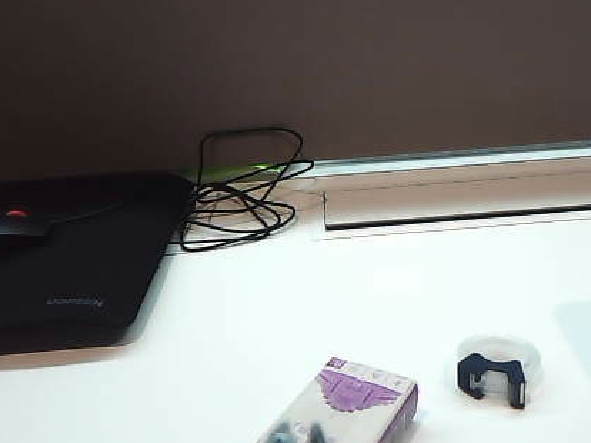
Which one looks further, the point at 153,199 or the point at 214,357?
the point at 153,199

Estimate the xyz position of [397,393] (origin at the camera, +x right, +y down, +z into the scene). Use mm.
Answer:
(53, 89, 338)

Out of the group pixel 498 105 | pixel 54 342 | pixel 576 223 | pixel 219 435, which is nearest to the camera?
pixel 219 435

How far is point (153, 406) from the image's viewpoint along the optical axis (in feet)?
1.293

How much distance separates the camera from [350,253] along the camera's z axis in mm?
540

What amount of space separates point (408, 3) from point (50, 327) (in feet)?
1.360

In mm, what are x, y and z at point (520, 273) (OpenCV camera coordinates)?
(172, 40, 484)

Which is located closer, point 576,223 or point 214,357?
point 214,357

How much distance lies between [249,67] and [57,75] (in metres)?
0.182

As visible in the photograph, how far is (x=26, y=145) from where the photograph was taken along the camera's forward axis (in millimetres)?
682

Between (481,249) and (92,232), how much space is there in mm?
326

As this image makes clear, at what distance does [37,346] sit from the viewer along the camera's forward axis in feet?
1.497

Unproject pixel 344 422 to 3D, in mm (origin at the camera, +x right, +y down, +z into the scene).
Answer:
(25, 99, 323)

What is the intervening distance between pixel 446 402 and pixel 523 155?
387 millimetres

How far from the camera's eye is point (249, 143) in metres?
0.675

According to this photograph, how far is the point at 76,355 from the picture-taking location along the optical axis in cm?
45.1

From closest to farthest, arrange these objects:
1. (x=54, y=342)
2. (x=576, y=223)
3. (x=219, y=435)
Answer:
(x=219, y=435) < (x=54, y=342) < (x=576, y=223)

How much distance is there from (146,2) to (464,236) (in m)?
0.363

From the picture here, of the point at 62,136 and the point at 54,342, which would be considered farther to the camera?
the point at 62,136

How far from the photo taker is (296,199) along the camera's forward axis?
0.657 metres

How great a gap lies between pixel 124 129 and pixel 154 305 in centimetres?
24.2

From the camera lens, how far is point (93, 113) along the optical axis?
66.5cm

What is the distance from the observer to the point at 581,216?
0.563 meters
